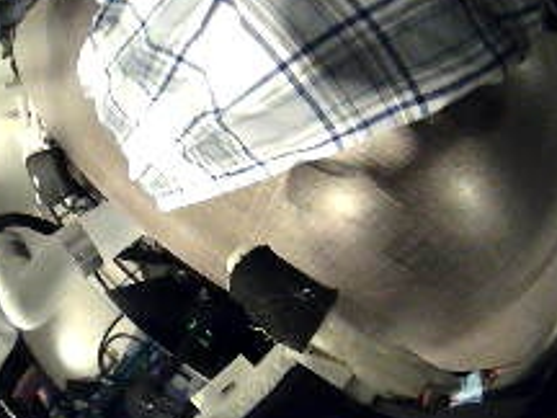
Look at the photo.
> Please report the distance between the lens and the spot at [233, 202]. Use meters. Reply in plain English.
The range from the camera to the spot at [233, 202] is 0.107 meters.
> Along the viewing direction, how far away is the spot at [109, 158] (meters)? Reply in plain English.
The z-distance from the camera to the spot at [109, 158] is 0.136 meters.
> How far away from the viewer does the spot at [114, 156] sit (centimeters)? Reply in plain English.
The distance between the lens and the spot at [114, 156] is 13.0 centimeters.
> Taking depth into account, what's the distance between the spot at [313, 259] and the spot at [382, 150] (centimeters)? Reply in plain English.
The segment joining the spot at [313, 259] and the spot at [382, 150] has a length of 6.8 centimeters.
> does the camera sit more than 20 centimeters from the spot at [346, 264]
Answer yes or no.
No.
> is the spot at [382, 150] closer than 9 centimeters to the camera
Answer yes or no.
Yes.
